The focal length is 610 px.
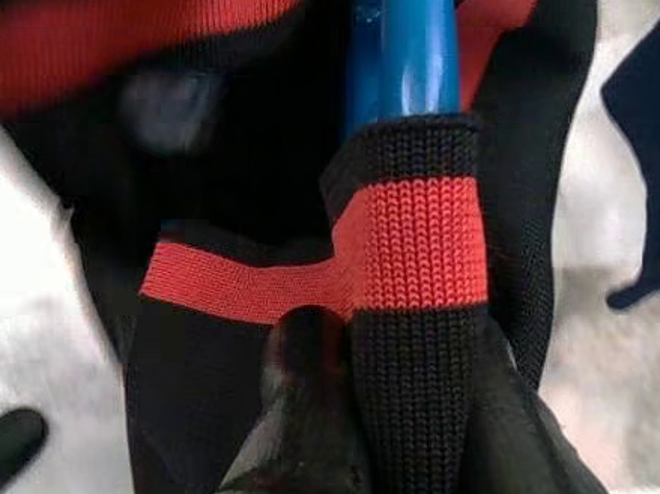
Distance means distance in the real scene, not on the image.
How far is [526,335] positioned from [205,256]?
0.221 feet

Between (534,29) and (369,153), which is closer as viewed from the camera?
(369,153)

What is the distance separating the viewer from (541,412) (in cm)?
6.3

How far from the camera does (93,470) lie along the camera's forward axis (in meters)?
0.650

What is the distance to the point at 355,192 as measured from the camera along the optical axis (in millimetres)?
65

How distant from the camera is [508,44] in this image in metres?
0.125

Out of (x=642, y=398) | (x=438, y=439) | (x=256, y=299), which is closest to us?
(x=438, y=439)

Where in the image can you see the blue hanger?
[402, 21]

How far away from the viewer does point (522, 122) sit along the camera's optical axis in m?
0.125

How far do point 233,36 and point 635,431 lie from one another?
90.6 cm

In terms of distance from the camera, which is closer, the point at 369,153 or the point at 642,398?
the point at 369,153

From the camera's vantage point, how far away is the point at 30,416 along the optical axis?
64.7 cm

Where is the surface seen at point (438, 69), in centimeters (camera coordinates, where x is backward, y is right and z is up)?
(-7.6, 1.3, 2.1)

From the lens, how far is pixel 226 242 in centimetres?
13.2

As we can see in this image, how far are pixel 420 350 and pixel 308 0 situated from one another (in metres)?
0.071

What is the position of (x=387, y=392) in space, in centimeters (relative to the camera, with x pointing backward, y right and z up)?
(-6.1, 0.6, -1.5)

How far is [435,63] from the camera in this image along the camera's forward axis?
7.7 centimetres
